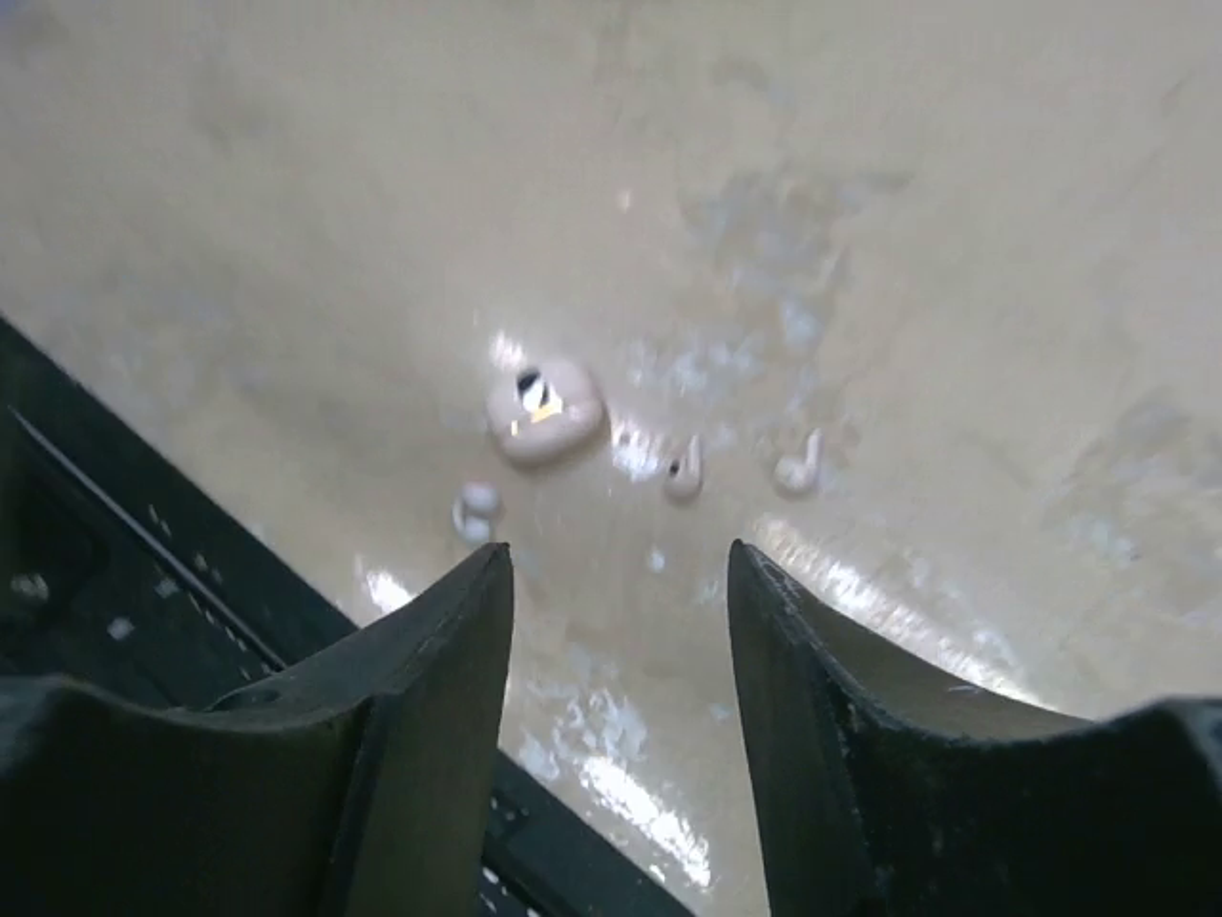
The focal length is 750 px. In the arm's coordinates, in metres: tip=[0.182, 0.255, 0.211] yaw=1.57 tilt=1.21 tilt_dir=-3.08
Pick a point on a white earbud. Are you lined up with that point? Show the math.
White earbud: pixel (795, 476)
Going straight down, the gripper lands at: (695, 652)
Error right in the picture ≈ 0.047 m
Error up in the picture ≈ 0.074 m
Picture right, in the arm's axes = (cos(yaw), sin(yaw)) = (cos(1.57), sin(1.57)) = (0.001, 1.000)
Picture up, in the arm's axes = (-sin(yaw), cos(yaw)) = (-1.000, 0.001)
Move = error right * picture right + error up * picture up = 0.047 * (0.001, 1.000) + 0.074 * (-1.000, 0.001) = (-0.074, 0.047) m
Target = tip + move = (0.182, 0.255) + (-0.074, 0.047) = (0.108, 0.302) m
Length of the move = sqrt((-0.074)^2 + 0.047^2) = 0.088 m
Lined up (within 0.02 m)? 0.088 >= 0.02, so no
